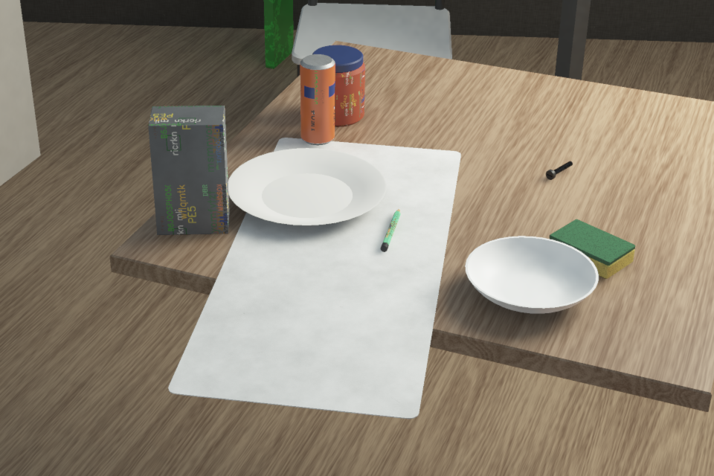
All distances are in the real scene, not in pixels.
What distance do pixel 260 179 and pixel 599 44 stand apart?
309.6cm

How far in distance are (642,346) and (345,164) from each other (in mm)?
562

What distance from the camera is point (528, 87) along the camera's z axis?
83.97 inches

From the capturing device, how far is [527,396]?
2841mm

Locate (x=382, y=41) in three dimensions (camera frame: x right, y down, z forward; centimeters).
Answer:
(7.2, -55.1, 345.3)

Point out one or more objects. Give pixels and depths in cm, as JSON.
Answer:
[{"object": "bolt", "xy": [552, 173], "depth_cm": 183.8}, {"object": "can", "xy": [317, 99], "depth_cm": 188.5}]

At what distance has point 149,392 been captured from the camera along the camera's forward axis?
2.83 meters

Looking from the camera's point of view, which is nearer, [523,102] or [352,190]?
[352,190]

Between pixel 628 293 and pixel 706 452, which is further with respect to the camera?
pixel 706 452

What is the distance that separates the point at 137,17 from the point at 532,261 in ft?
11.16

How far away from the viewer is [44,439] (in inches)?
105.91

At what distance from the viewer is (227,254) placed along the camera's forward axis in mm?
1652

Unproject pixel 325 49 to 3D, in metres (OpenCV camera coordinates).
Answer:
(-0.051, -0.303, 1.982)

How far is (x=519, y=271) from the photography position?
5.326 feet

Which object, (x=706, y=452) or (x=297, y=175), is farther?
(x=706, y=452)

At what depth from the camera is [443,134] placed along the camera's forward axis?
197.1 cm

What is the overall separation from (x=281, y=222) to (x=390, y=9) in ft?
6.88

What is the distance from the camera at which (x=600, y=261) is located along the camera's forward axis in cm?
161.0
